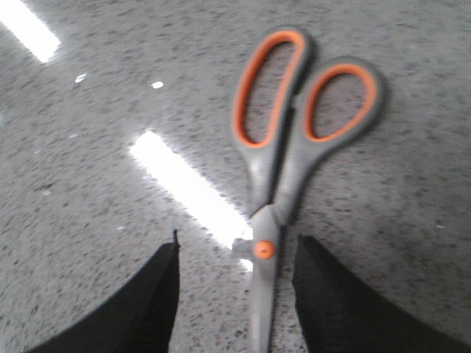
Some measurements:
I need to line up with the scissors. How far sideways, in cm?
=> With respect to the gripper tips, the lateral displacement of the scissors is 2.3 centimetres right.
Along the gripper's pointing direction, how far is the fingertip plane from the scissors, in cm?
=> The forward distance from the fingertips along the gripper's axis to the scissors is 8.3 centimetres.
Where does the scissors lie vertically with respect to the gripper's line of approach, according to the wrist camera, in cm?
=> The gripper-frame vertical offset from the gripper line to the scissors comes out to 0.7 centimetres up.
